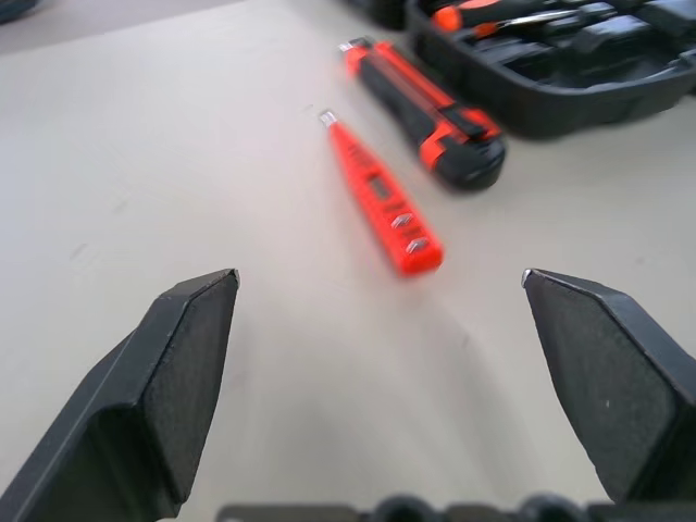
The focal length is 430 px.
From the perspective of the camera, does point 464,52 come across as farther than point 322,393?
Yes

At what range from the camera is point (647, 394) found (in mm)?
62

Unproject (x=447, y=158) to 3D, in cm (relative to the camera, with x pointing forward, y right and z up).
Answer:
(17.6, 4.0, 4.3)

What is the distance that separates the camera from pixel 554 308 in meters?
0.09

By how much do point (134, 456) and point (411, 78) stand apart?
20.2cm

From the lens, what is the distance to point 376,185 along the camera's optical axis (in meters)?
0.16

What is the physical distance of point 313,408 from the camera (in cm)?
11.2

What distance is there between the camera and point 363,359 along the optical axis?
12.5cm

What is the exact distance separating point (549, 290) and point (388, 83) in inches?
6.06

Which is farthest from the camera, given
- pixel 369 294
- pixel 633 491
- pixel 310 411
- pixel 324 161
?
pixel 324 161

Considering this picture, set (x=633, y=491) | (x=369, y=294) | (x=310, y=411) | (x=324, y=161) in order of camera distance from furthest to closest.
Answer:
(x=324, y=161) → (x=369, y=294) → (x=310, y=411) → (x=633, y=491)

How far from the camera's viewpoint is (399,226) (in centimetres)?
15.0

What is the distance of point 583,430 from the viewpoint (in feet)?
0.26

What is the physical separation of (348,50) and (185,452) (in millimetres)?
229

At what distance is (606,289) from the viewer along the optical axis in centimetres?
7.7

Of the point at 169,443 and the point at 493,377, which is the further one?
the point at 493,377

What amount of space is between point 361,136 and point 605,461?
159 mm

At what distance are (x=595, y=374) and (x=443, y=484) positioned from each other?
51mm

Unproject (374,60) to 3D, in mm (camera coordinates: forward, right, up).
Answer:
(224, 13, 106)

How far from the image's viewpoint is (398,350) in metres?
0.13

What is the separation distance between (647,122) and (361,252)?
17.1cm

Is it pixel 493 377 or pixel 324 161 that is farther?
pixel 324 161

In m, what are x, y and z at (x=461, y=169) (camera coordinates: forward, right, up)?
(0.172, 0.045, 0.037)
